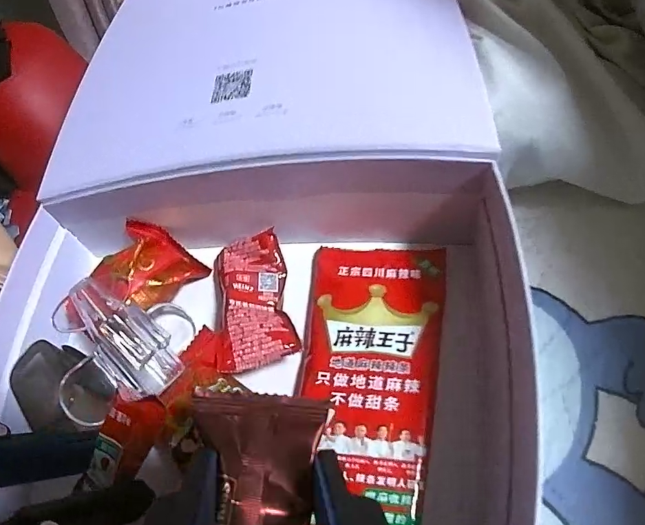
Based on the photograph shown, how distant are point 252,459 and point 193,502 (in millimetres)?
26

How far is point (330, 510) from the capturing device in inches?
3.35

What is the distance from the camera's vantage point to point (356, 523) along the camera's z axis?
8.1 centimetres

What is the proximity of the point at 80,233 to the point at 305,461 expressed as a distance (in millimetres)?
189

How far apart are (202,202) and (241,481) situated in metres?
0.130

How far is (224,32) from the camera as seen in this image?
20.7 centimetres

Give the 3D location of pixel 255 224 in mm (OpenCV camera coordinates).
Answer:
(-32, -19, 204)

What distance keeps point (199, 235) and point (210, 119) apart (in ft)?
0.207

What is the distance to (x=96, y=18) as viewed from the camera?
0.354m

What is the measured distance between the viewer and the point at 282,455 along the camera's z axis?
0.106 m

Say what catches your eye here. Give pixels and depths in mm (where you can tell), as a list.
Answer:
- brown snack packet [258, 494]: 102 mm
- box [506, 356]
- large red spicy-strip packet [368, 356]

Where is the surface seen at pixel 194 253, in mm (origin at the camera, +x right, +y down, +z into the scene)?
(-69, -6, 223)

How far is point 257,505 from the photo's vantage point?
0.330 feet

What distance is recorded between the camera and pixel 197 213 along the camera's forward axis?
20.0cm

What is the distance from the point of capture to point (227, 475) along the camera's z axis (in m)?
0.104
